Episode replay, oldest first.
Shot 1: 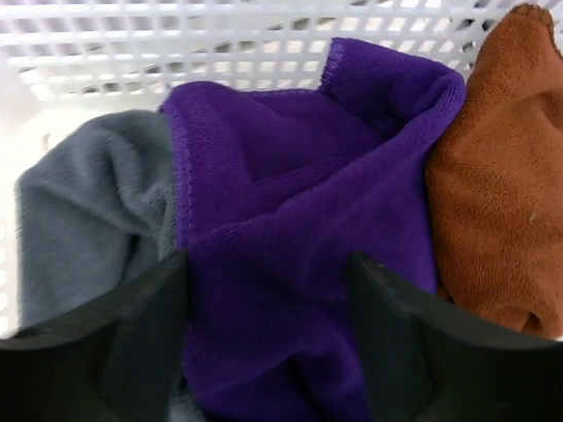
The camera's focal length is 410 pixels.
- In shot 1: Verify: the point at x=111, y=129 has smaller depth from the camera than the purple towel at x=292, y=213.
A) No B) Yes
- A
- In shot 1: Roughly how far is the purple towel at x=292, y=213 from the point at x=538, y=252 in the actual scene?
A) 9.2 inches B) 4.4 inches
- B
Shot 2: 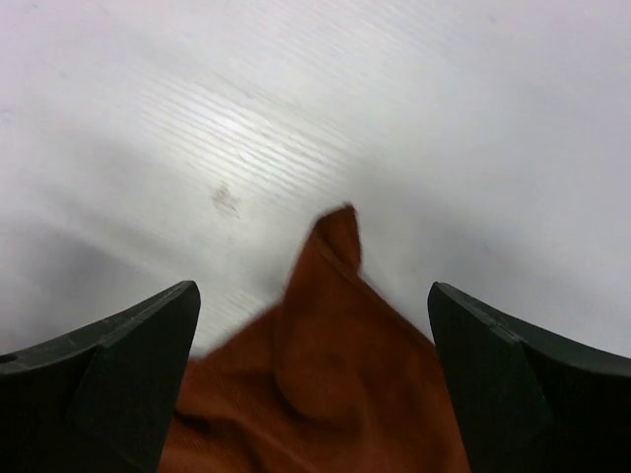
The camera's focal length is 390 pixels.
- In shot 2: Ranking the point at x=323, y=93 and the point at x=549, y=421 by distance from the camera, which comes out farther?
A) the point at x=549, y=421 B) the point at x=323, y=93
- B
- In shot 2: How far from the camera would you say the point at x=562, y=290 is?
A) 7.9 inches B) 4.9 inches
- A
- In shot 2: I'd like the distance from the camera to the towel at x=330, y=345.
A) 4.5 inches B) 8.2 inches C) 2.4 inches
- B
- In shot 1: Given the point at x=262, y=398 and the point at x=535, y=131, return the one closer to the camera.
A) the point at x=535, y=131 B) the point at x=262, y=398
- B
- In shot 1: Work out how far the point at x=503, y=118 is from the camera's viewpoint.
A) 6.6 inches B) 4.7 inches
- A
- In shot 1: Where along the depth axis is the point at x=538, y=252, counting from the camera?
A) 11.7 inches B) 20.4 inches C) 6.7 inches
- C
